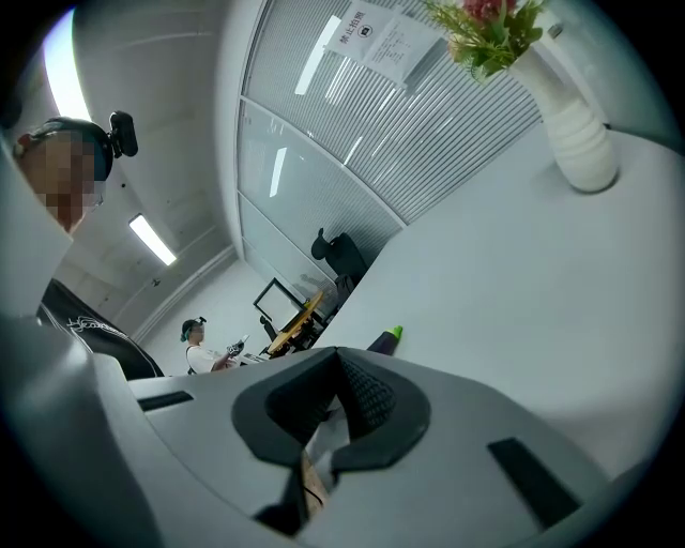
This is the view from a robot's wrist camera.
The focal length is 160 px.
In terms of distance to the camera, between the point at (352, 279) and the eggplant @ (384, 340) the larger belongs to the point at (352, 279).
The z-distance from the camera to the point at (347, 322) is 58 cm.
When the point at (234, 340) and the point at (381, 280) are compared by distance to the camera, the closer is the point at (381, 280).
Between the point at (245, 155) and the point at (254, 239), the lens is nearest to the point at (245, 155).
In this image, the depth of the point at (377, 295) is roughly 54 cm.
